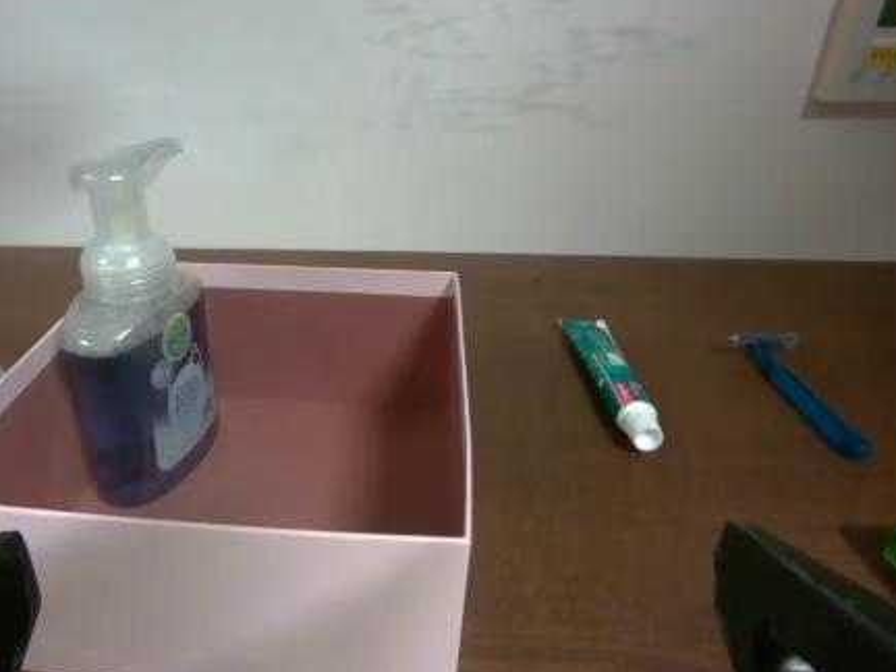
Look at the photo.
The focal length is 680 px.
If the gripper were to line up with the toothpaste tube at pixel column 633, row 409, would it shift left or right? Right.
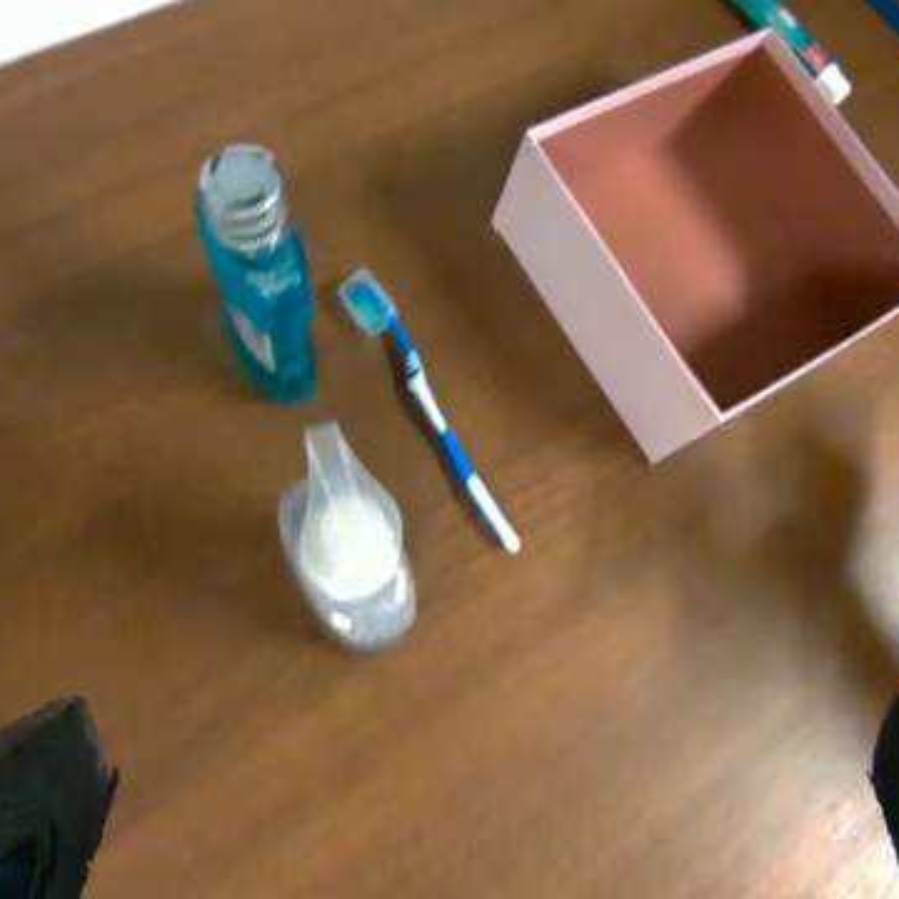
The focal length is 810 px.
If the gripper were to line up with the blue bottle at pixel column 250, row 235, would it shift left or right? Left.
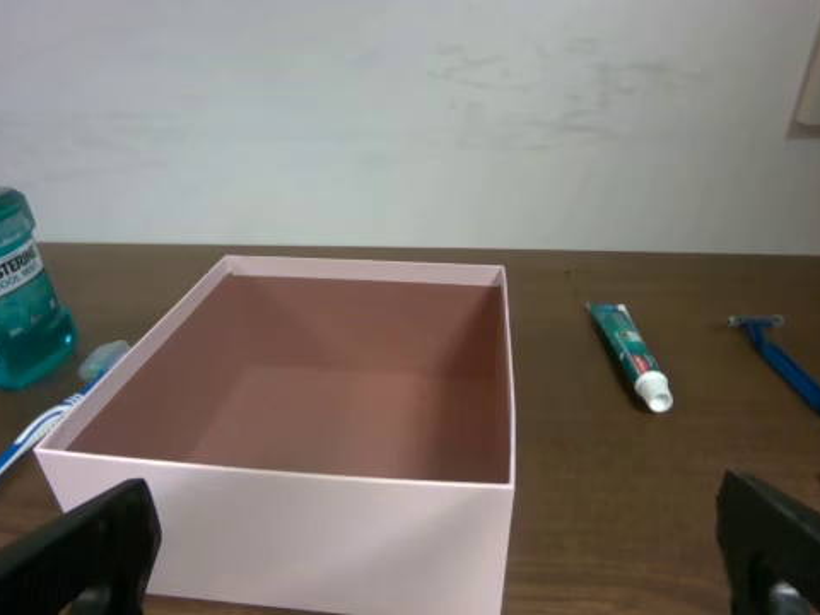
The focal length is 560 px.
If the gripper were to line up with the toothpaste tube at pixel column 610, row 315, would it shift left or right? Right.
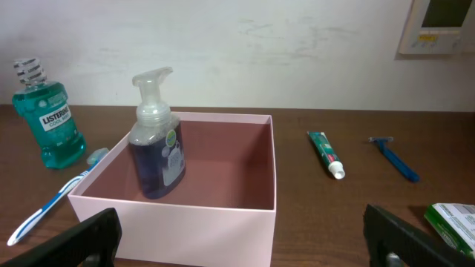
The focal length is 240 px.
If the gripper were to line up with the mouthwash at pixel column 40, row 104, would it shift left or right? Left.
